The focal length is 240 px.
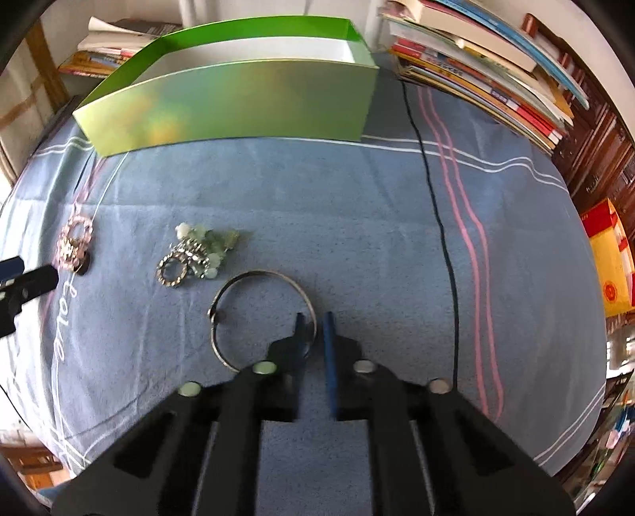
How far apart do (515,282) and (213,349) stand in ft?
0.716

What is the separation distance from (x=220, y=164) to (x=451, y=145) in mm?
214

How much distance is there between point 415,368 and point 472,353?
44mm

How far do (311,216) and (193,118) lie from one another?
0.129 meters

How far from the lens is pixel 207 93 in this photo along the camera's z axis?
136 mm

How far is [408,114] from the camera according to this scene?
8.35 inches

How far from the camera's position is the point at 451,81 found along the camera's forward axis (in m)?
0.220

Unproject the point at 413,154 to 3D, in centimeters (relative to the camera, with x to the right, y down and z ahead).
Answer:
(8.7, -9.1, 18.7)

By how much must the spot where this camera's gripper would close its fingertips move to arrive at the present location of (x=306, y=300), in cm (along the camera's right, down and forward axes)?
(-0.5, -1.4, 0.2)

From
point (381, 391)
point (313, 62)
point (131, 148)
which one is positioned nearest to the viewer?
point (381, 391)

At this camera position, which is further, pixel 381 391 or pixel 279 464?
pixel 279 464

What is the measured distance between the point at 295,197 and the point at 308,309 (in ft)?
0.246

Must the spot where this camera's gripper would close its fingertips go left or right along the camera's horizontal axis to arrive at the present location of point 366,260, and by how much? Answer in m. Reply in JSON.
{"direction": "right", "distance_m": 0.030}

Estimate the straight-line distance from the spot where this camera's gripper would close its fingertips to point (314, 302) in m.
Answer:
0.013

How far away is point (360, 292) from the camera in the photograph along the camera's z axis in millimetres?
137

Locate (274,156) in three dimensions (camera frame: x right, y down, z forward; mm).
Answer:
(-31, -79, 175)

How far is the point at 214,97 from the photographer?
0.141 m

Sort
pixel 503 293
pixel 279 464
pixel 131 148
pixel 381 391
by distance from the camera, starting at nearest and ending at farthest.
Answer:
pixel 381 391 < pixel 279 464 < pixel 503 293 < pixel 131 148

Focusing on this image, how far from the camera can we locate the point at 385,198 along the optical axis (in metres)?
0.165

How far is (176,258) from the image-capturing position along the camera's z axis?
136mm

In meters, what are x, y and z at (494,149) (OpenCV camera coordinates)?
(0.205, -0.124, 0.201)

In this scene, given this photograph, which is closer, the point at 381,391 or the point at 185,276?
the point at 381,391

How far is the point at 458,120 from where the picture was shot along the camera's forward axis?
21.2 cm

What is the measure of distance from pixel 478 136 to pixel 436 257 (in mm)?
180

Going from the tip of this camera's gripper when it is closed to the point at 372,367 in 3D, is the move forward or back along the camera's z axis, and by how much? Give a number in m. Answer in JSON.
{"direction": "back", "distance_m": 0.053}

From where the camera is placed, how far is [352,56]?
19.9cm

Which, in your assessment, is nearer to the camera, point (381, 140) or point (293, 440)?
point (293, 440)
